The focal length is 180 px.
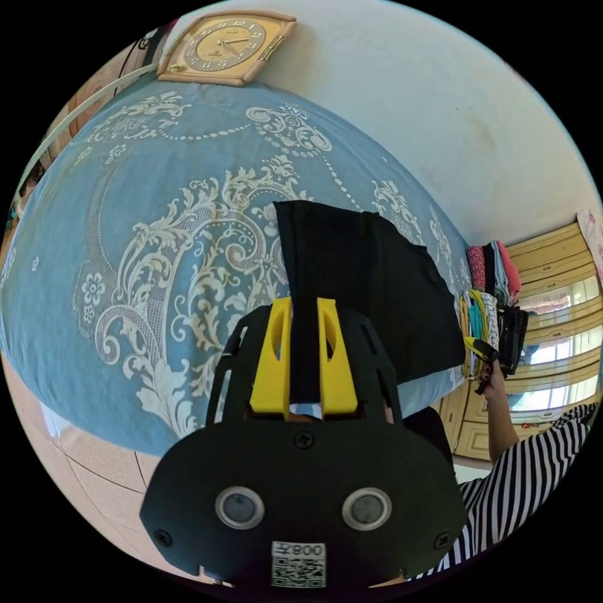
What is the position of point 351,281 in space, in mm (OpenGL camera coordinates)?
(78, 43, -283)

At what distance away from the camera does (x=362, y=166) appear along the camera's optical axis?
15.72 inches

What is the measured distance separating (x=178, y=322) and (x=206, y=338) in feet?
0.117

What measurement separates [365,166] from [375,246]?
305 mm

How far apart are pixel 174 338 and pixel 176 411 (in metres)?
0.082

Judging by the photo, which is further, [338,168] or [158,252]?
[338,168]

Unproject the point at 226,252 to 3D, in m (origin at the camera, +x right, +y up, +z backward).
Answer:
(-0.095, 0.067, -0.199)

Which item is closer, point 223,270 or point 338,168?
point 223,270

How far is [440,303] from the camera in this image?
1.411 feet

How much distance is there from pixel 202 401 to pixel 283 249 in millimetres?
215

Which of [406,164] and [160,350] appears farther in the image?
[406,164]

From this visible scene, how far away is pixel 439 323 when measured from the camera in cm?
39.8

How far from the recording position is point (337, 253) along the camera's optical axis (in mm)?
282

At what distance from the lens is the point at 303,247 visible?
25.2cm

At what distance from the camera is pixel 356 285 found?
286 mm

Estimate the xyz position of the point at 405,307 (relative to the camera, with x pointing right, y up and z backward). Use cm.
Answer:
(21.4, -0.1, -33.8)

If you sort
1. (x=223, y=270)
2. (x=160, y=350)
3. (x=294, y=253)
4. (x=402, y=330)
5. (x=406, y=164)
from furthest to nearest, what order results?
(x=406, y=164)
(x=402, y=330)
(x=294, y=253)
(x=223, y=270)
(x=160, y=350)

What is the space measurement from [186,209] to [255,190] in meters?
0.109

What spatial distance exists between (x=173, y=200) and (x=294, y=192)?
0.635ft

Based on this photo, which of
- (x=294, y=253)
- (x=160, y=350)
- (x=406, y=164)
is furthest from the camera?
(x=406, y=164)

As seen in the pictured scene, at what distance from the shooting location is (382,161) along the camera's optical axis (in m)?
0.480

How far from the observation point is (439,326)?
39.4cm

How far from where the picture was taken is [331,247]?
0.278 metres
